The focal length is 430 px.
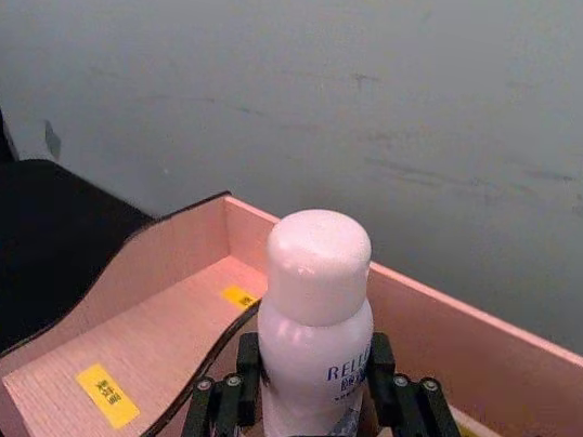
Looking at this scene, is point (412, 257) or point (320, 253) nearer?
point (320, 253)

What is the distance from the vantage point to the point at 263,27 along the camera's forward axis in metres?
0.338

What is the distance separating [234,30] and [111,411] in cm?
29.8

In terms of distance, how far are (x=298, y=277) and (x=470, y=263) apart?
0.719ft

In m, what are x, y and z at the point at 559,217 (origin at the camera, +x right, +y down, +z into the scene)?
(0.159, 0.000, 0.251)

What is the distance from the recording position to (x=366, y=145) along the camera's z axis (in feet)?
1.050

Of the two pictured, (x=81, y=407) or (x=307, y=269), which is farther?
(x=81, y=407)

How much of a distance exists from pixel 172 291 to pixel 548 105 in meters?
0.270

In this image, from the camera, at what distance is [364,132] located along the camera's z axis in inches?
12.47

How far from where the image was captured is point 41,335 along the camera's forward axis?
258mm

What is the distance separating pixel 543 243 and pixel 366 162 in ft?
0.431

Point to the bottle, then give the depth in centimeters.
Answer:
[316, 268], 12.1 centimeters

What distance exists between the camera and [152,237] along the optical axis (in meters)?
0.293

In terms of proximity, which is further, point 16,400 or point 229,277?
point 229,277

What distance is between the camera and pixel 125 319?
0.947 ft

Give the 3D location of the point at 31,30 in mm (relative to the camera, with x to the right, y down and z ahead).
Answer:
(-378, -274, 615)

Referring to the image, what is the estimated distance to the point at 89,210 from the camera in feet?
1.992

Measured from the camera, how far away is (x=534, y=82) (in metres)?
0.231
